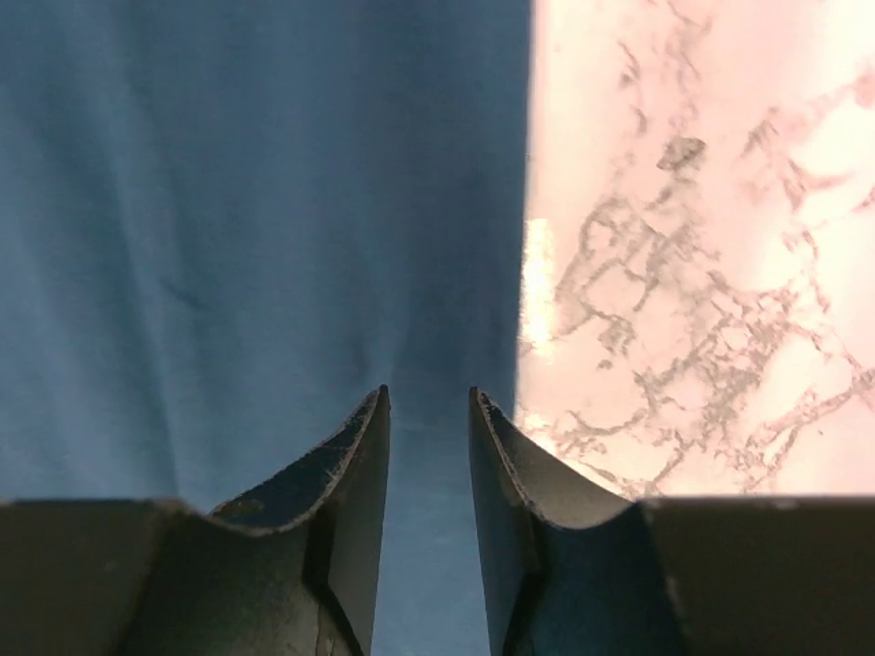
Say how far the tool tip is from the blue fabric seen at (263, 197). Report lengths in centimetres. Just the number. 7.2
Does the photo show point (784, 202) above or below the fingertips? above
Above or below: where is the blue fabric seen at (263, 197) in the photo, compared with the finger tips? above
